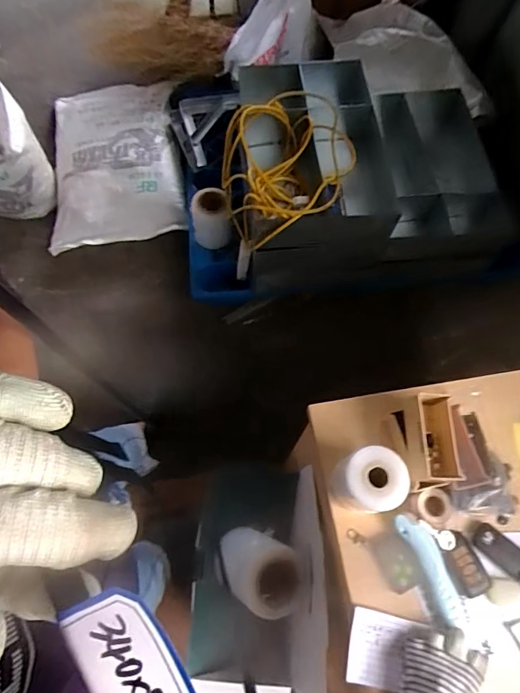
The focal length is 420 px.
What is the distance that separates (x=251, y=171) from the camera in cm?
104.9

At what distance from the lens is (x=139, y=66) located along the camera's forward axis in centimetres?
160.1

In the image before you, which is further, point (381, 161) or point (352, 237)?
point (381, 161)

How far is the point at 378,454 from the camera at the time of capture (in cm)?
49.8

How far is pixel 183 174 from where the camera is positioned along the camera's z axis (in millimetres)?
1488

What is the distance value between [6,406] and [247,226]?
1.158 meters

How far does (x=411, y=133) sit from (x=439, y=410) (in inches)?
43.60

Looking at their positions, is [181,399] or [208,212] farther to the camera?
[181,399]

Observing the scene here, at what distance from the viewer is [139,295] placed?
1.486m

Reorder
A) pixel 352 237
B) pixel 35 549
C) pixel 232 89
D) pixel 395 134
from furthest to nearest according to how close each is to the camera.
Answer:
pixel 232 89 > pixel 395 134 > pixel 352 237 > pixel 35 549

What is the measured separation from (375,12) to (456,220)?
0.790 meters

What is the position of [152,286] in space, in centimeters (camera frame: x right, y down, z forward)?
(-37.8, -21.3, 148.5)

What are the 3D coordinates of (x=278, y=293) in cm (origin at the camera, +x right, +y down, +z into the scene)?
(5.9, -17.2, 136.6)

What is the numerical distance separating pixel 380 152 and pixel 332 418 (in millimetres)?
1063

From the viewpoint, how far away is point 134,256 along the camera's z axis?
1.485 m

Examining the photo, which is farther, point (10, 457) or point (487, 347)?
point (487, 347)

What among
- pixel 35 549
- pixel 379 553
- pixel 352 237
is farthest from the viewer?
pixel 352 237

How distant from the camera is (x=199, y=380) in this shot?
5.123 ft

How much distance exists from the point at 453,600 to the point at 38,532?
56.3 centimetres

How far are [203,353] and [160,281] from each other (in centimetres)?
29.5

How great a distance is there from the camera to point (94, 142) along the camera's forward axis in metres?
1.479

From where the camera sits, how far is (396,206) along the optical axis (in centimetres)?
121.9

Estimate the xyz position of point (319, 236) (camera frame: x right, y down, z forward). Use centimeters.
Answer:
(15.4, -28.4, 108.7)
